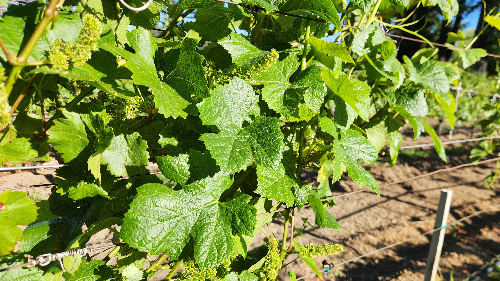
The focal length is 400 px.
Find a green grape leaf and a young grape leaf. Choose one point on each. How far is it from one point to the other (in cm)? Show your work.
Green grape leaf: pixel (182, 219), depth: about 39.7 cm
Young grape leaf: pixel (238, 135), depth: about 39.0 cm
Difference across the image: about 10.0 cm
Depth difference = 39.7 - 39.0 = 0.7 cm
Total distance = sqrt(difference across the image^2 + depth difference^2) = sqrt(10.0^2 + 0.7^2) = 10.0 cm
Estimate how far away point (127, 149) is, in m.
0.411
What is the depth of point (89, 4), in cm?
38.3
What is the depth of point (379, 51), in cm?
52.8
